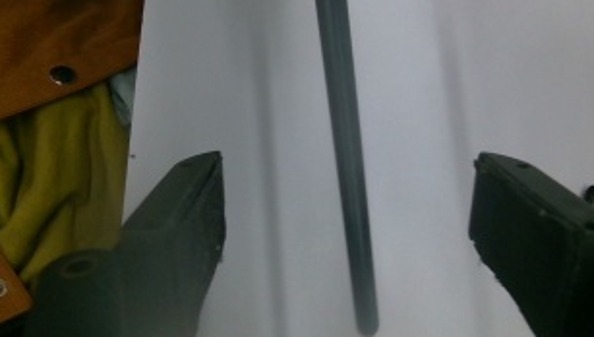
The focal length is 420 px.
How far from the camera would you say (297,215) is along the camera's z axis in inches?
7.63

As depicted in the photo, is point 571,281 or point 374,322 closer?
point 571,281

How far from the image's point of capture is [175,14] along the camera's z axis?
0.700 feet

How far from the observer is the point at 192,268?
0.256ft

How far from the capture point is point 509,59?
203mm

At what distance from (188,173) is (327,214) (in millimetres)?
111

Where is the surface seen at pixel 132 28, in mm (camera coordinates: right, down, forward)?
(-121, -104, 309)

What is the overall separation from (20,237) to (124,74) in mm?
121

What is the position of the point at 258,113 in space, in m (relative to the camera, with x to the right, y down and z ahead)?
(-0.019, -0.027, 0.203)

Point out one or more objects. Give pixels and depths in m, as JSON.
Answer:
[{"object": "rod", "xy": [341, 117], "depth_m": 0.088}]

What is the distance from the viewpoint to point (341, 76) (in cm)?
8.5

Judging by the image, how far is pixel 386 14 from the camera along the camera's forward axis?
21.0 centimetres

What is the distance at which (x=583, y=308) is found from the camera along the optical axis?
7.0 centimetres

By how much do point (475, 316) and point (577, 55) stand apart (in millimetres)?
138

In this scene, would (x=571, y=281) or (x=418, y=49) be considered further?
(x=418, y=49)

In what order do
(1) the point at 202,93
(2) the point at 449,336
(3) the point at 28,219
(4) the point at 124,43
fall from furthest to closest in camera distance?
(4) the point at 124,43 > (3) the point at 28,219 > (1) the point at 202,93 > (2) the point at 449,336

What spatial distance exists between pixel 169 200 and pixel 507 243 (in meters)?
0.07

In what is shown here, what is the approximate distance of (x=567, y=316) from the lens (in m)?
0.07
